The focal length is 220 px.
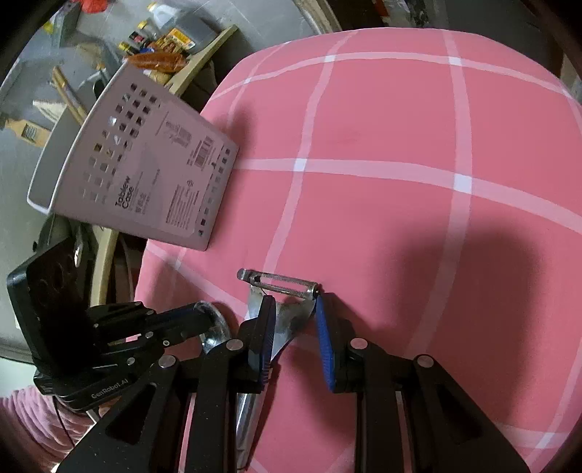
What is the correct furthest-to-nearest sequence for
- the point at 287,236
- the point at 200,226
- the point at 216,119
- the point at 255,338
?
the point at 216,119
the point at 200,226
the point at 287,236
the point at 255,338

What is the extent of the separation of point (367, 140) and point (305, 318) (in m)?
0.110

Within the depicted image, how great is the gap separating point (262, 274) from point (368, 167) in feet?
0.306

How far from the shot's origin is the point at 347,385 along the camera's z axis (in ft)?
0.221

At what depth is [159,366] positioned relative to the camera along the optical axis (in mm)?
61

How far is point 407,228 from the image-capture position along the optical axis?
3.95 inches

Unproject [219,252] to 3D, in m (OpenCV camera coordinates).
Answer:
(-0.059, 0.006, 0.174)

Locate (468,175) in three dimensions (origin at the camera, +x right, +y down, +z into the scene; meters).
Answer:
(0.088, -0.035, 0.082)

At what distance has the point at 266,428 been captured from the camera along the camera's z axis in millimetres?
115

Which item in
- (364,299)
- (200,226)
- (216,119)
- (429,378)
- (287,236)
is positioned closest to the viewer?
(429,378)

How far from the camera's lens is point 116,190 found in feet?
0.349

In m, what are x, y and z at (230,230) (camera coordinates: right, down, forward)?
(-0.049, -0.011, 0.172)

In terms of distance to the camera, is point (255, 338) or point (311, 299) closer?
point (255, 338)

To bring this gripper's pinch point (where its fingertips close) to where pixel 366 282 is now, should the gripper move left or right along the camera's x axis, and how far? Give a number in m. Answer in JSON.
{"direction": "right", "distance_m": 0.037}

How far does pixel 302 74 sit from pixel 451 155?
14.4 cm

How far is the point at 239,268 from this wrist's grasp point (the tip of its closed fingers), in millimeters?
53

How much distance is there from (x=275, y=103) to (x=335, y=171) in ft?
0.319

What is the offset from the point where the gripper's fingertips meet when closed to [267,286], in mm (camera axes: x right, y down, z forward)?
(-17, -10, 10)

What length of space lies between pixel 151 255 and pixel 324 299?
22.4 centimetres

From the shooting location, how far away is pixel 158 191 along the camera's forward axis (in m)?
0.135

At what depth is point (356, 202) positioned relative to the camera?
0.390ft

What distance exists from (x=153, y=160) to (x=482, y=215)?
0.197 metres

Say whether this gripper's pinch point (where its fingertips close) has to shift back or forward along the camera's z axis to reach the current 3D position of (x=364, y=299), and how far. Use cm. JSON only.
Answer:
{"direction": "back", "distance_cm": 2.1}

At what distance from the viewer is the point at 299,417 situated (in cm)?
10.8

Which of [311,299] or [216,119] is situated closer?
[311,299]

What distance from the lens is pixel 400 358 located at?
7.4 cm

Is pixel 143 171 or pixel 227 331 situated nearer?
pixel 143 171
